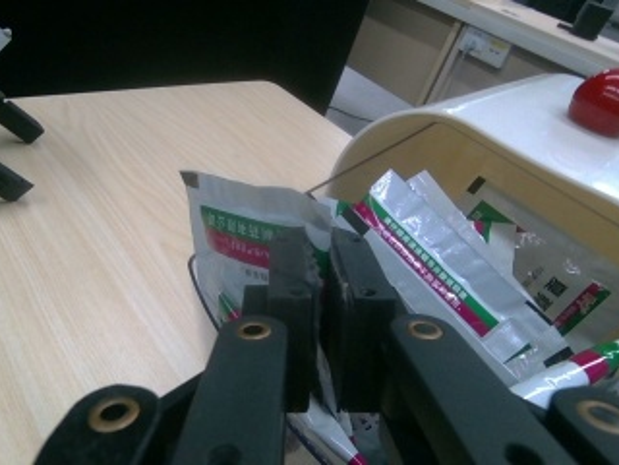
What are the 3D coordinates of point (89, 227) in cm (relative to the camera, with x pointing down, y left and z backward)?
(-0.4, 18.2, -33.5)

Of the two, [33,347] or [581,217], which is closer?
[581,217]

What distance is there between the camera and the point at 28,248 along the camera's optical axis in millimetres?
300

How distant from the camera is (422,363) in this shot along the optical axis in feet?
0.207

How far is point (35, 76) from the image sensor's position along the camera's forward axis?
864 mm

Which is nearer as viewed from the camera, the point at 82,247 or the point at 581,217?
the point at 581,217

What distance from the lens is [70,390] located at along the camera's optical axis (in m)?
0.236

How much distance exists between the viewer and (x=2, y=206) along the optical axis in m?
0.323

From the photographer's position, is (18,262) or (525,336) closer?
(525,336)

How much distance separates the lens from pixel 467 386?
0.192ft

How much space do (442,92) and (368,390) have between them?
1693 mm

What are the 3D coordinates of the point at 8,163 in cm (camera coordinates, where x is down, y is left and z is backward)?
(-6.3, 27.5, -36.1)

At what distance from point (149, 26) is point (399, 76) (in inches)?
41.00

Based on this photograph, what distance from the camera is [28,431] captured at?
21.4 cm

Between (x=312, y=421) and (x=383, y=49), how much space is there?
1.810 meters

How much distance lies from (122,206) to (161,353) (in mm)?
155

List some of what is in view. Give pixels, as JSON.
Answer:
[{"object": "container", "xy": [486, 146]}]

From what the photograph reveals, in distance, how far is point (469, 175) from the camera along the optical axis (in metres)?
0.212
